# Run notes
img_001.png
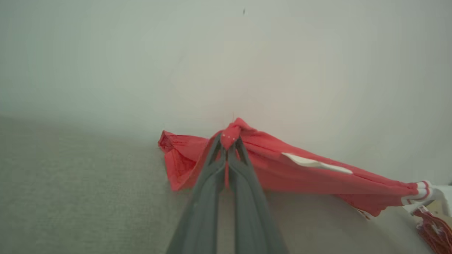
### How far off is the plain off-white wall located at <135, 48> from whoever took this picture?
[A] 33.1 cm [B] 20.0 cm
A

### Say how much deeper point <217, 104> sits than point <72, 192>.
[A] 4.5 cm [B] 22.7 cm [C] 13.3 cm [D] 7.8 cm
B

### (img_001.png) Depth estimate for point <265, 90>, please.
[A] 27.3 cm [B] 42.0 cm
B

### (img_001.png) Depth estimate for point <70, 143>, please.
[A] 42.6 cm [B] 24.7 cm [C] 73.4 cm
B

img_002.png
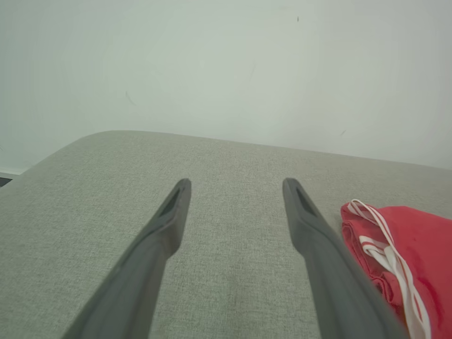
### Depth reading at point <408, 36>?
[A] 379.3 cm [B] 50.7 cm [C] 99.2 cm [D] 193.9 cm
B

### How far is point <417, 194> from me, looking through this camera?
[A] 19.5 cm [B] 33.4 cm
B

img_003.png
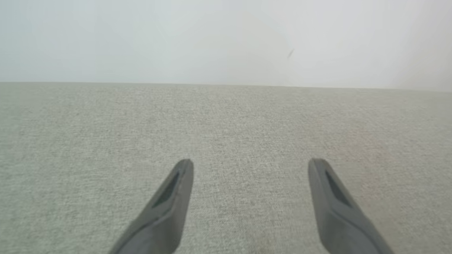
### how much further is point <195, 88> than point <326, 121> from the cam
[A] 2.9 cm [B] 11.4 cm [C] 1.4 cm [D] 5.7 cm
D

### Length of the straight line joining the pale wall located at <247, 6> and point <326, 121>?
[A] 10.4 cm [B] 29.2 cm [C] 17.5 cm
B

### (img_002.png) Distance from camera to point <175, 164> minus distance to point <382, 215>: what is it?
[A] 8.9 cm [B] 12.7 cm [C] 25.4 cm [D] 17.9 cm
B

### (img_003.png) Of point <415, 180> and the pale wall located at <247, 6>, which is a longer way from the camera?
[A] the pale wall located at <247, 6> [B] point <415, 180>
A

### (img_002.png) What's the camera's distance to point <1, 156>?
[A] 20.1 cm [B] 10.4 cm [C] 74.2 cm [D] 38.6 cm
C

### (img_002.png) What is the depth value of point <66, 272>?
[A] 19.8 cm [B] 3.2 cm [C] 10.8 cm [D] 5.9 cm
A

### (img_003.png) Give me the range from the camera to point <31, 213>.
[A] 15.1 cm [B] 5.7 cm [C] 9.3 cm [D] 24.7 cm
A

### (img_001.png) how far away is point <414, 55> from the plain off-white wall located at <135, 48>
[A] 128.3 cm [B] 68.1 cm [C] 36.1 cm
B

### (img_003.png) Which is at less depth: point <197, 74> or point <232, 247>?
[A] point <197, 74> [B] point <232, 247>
B

